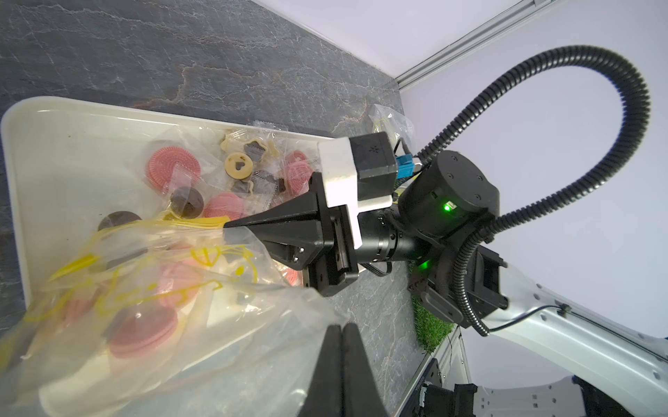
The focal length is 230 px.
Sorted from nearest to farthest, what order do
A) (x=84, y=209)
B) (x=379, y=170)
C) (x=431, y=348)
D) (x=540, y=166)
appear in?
(x=379, y=170), (x=84, y=209), (x=431, y=348), (x=540, y=166)

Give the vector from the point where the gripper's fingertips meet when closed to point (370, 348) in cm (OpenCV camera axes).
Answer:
(6.1, 19.3, 33.3)

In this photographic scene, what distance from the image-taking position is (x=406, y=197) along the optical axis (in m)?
0.191

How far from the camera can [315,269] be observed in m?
0.193

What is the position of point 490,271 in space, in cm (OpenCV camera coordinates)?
(14.5, 5.8, 22.0)

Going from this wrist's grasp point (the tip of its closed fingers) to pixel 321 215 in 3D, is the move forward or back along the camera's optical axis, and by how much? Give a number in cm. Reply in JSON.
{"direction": "forward", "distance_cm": 8.9}

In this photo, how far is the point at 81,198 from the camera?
0.622 feet

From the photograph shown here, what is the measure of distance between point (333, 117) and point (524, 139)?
20.21 inches

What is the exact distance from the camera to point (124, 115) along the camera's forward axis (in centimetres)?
21.3

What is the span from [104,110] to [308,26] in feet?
1.300

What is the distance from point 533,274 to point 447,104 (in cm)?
50.7

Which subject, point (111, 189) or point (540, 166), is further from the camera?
point (540, 166)

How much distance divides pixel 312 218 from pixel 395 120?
0.441 metres

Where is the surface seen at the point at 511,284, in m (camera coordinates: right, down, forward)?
(0.161, 0.068, 0.216)

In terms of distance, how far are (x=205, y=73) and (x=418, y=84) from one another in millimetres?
659

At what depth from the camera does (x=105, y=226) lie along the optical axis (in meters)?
0.195

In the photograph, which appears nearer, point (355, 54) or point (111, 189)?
point (111, 189)

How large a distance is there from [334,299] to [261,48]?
38.7 centimetres

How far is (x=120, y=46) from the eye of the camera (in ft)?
0.756

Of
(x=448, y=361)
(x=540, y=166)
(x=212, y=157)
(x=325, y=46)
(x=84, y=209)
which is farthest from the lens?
(x=448, y=361)

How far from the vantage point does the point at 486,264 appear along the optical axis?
22.3 centimetres

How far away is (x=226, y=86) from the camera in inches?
12.06

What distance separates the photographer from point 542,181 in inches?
23.52

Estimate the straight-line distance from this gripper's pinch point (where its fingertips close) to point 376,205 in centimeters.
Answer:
9.9

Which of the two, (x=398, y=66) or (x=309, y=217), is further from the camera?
(x=398, y=66)

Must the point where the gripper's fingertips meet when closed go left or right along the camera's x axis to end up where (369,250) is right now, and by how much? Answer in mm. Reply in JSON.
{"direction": "right", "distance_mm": 29}

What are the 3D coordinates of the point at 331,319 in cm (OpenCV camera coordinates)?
(-0.4, 7.9, 17.4)
